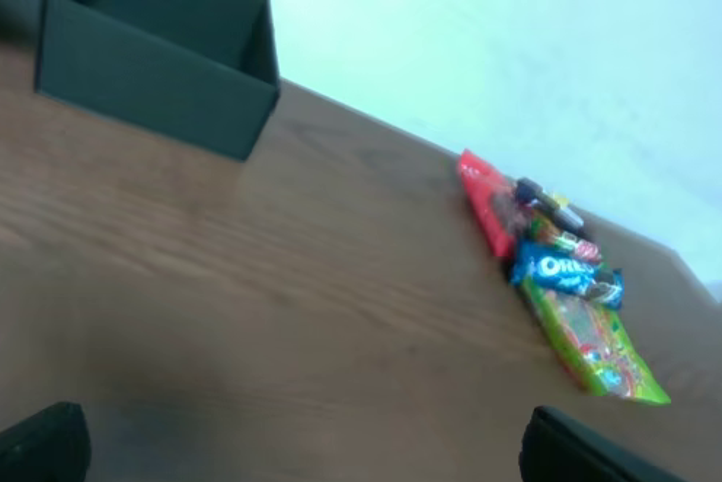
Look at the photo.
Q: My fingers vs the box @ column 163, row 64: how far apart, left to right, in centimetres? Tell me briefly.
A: I'd say 10.7 cm to the left.
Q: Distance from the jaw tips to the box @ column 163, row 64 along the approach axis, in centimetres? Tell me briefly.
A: Estimated 32.4 cm.
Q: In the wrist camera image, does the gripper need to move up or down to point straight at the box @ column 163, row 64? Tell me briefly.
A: The gripper should go up.
